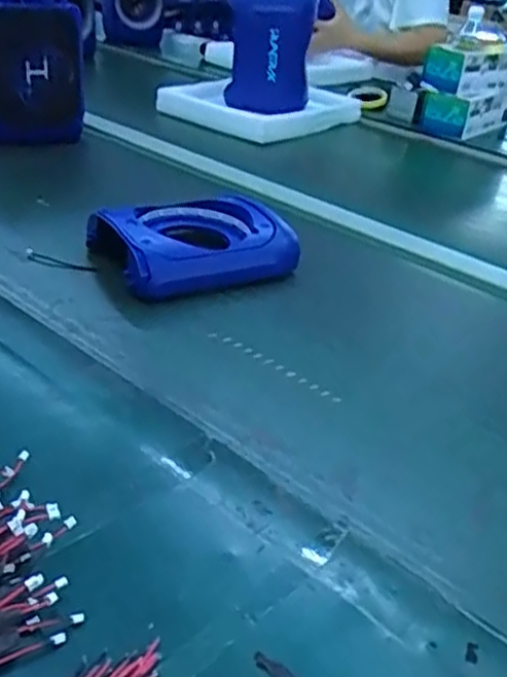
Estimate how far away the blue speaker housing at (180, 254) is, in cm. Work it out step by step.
Opposite edges: (89, 250), (291, 227)
Actual size ≈ 25.3 cm
Apparent size = √((291 - 89)² + (250 - 227)²) = 203 px
Focal length ≈ 720 px
Distance from the camera = focal length · actual size / apparent size = 720 · 25.3 / 203 = 89.7 cm
